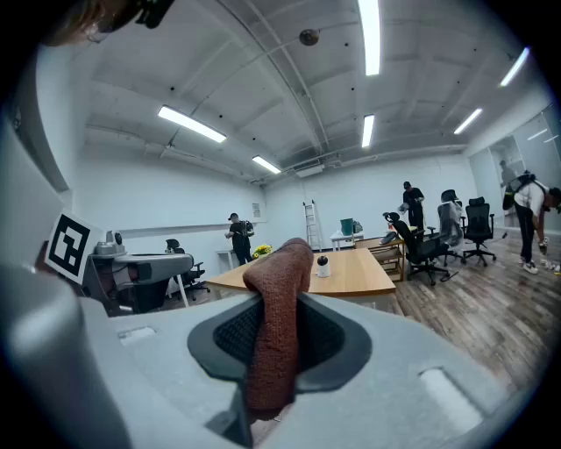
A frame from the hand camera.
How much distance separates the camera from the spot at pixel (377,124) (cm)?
About 283.7 centimetres from the camera.

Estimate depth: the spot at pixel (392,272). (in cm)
About 161.7 centimetres.

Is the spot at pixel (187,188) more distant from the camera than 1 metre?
yes

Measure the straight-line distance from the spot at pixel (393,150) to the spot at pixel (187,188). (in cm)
586.2 centimetres

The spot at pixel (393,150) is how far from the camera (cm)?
Its depth is about 303.2 centimetres.

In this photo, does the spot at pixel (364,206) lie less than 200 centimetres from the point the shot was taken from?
no

